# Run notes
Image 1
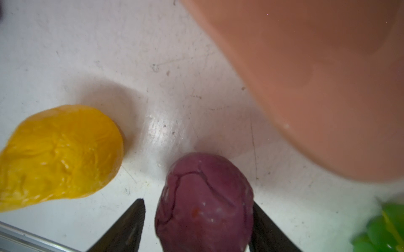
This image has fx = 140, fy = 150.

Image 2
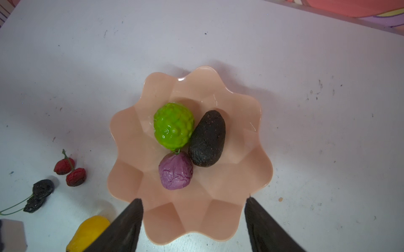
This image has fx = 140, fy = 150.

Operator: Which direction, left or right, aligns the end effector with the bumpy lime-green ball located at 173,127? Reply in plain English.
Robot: For the bumpy lime-green ball located at 173,127, it's left.
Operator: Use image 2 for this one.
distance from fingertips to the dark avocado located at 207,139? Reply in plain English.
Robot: I'd put it at 128 mm.
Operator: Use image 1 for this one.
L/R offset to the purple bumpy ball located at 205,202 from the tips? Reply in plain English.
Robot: It's 6 mm to the right.
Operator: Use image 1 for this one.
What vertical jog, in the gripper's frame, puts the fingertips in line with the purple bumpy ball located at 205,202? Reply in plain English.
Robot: A correction of 29 mm up.
